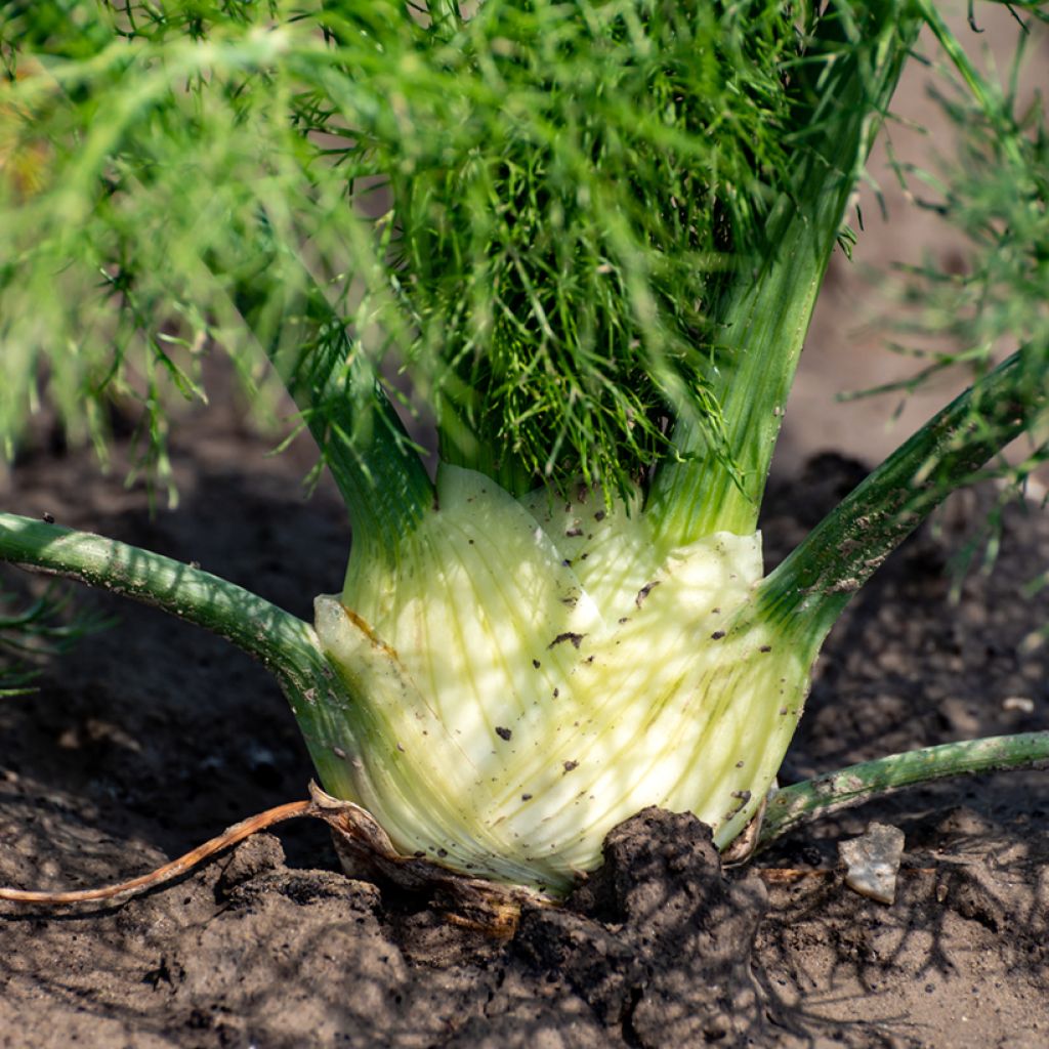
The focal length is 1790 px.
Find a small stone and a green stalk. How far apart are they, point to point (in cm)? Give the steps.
Small stone: at (874, 862), depth ≈ 36.0 cm
Green stalk: at (782, 289), depth ≈ 33.8 cm
Offset across the image ≈ 11.5 cm
Depth offset = 36.0 − 33.8 = 2.2 cm
Total distance = √(offset across the image² + depth offset²) = √(11.5² + 2.2²) = 11.7 cm
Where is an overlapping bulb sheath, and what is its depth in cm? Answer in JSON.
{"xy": [555, 684], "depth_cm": 34.7}
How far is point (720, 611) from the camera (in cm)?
34.9
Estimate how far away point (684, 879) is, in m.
0.34
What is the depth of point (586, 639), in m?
0.35
